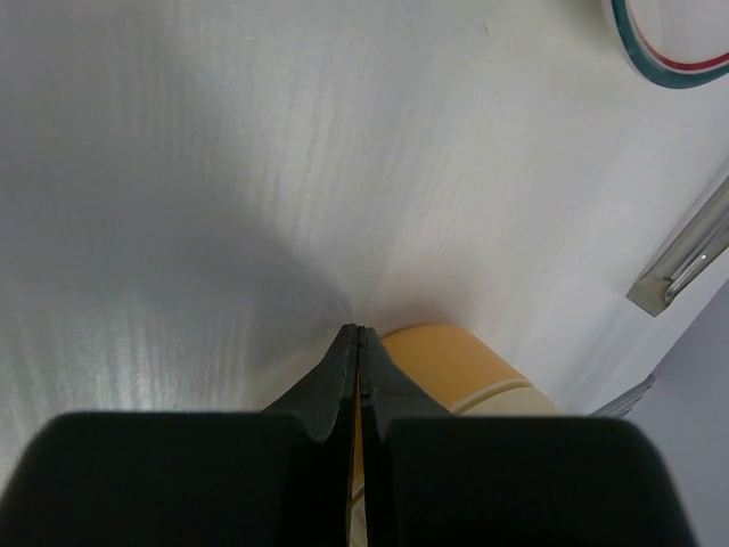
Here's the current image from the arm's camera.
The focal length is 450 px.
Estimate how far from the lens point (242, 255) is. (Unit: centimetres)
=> 11.6 cm
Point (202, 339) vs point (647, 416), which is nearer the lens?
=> point (202, 339)
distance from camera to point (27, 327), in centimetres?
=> 9.4 cm
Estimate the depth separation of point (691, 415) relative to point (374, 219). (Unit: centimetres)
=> 54.2 cm
